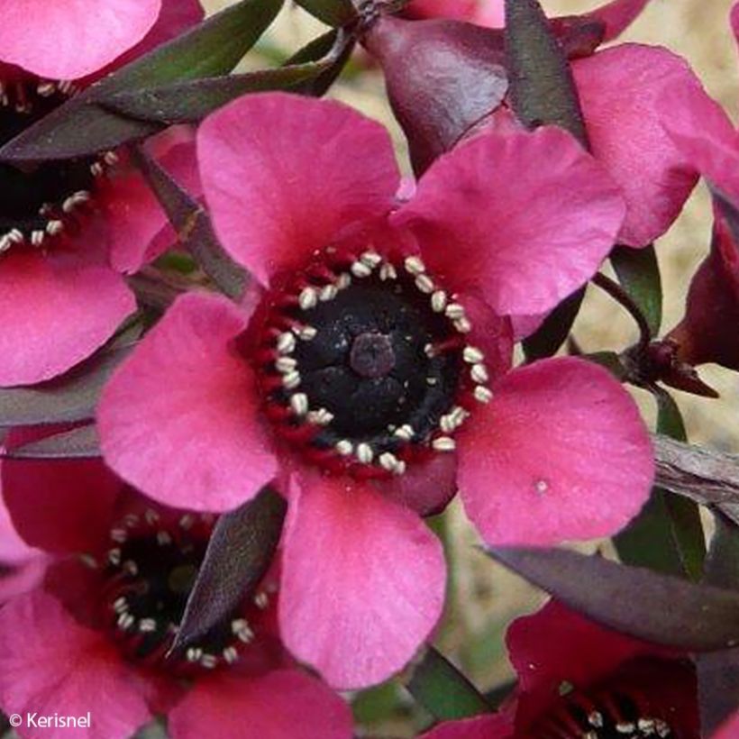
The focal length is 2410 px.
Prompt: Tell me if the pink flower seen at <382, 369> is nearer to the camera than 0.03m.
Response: no

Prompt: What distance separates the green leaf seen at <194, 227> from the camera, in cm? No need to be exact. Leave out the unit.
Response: 7

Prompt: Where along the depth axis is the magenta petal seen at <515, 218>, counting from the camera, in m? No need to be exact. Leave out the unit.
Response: 0.06

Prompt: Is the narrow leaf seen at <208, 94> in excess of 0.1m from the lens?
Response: no

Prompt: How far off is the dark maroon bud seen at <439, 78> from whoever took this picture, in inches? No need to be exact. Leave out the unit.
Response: 3

